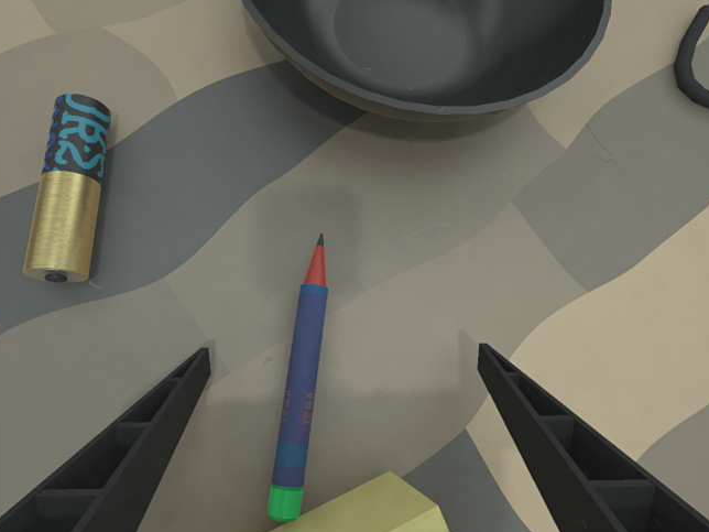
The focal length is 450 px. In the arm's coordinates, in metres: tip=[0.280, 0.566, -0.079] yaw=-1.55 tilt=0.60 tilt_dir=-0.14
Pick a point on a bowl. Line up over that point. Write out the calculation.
Bowl: pixel (429, 26)
Going straight down, the gripper lands at: (339, 362)
Gap right in the picture ≈ 0.042 m
Gap up in the picture ≈ 0.149 m
Picture right, in the arm's axes = (cos(yaw), sin(yaw)) = (cos(-1.55), sin(-1.55)) = (0.021, -1.000)
Picture up, in the arm's axes = (-sin(yaw), cos(yaw)) = (1.000, 0.021)
Move = gap right × picture right + gap up × picture up = 0.042 × (0.021, -1.000) + 0.149 × (1.000, 0.021) = (0.150, -0.039) m
Target = tip + move = (0.280, 0.566) + (0.150, -0.039) = (0.430, 0.527) m
Length of the move = √(0.150² + (-0.039)²) = 0.155 m
Already lined up (within 0.02 m)? 0.155 ≥ 0.02, so no
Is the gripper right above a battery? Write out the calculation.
Battery: pixel (68, 191)
Going straight down, the gripper lands at: (339, 362)
Gap right in the picture ≈ -0.092 m
Gap up in the picture ≈ 0.054 m
Picture right, in the arm's axes = (cos(yaw), sin(yaw)) = (cos(-1.55), sin(-1.55)) = (0.021, -1.000)
Picture up, in the arm's axes = (-sin(yaw), cos(yaw)) = (1.000, 0.021)
Move = gap right × picture right + gap up × picture up = -0.092 × (0.021, -1.000) + 0.054 × (1.000, 0.021) = (0.052, 0.093) m
Target = tip + move = (0.280, 0.566) + (0.052, 0.093) = (0.332, 0.659) m
Length of the move = √(0.052² + 0.093²) = 0.107 m
Lined up (within 0.02 m)? 0.107 ≥ 0.02, so no
